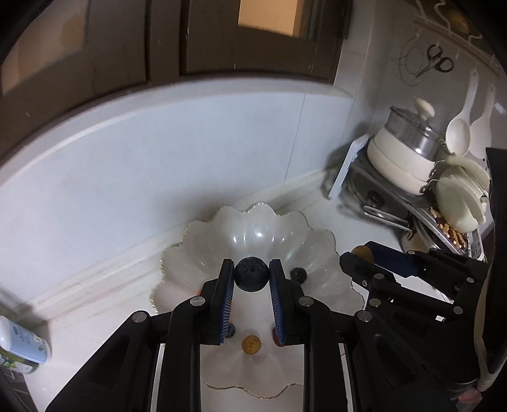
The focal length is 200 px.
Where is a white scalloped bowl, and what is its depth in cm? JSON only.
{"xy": [234, 235], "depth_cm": 32.2}
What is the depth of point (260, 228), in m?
0.330
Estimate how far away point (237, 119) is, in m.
0.228
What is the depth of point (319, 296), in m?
0.278
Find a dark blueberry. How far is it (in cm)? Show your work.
Pixel: (250, 272)
Edges: (239, 262), (263, 287)
Apparent size = √((263 - 239)² + (287 - 262)²) = 35 px
True size ≈ 2.1 cm
Distance from the camera = focal length × true size / apparent size = 200 × 2.1 / 35 = 12.0 cm
